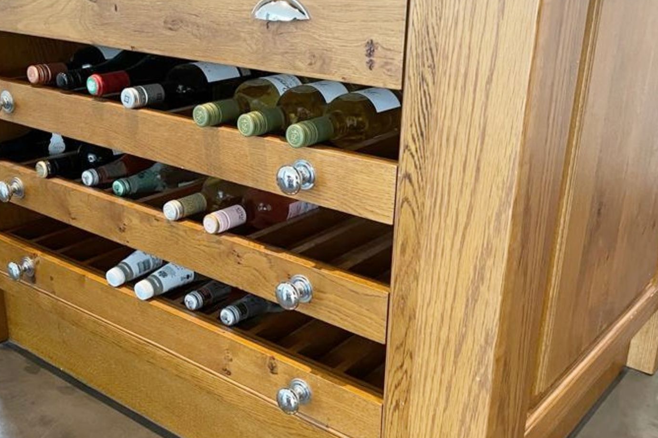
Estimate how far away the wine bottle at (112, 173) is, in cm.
130.0
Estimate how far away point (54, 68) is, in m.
1.242
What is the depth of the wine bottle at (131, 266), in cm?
123.5
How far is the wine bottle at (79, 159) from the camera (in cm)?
133.3
